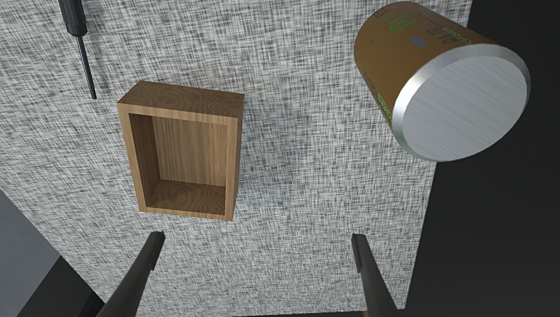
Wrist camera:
How far across, left or right, is the tray seen at <183, 148> from the jaws?
94 millimetres left
What's the straight-line gap from fingertip to the screwdriver seen at <78, 30>?
227 millimetres
Along the approach axis, how far is the tray seen at <183, 148> ahead of the jaws?
170 millimetres
Please report the distance between the lens and the can seen at <439, 81>.
140 millimetres
need to line the fingers up with the can seen at <439, 81>, which way, left or right?
Right
does the gripper need to shift left to line up with the point at <82, 14>
Answer yes or no.
Yes
Find the left/right offset of the point at <294, 300> relative to the tips of the gripper.
32 millimetres right
How long is a straight line from the fingertips to the point at <490, 119>?
130 millimetres
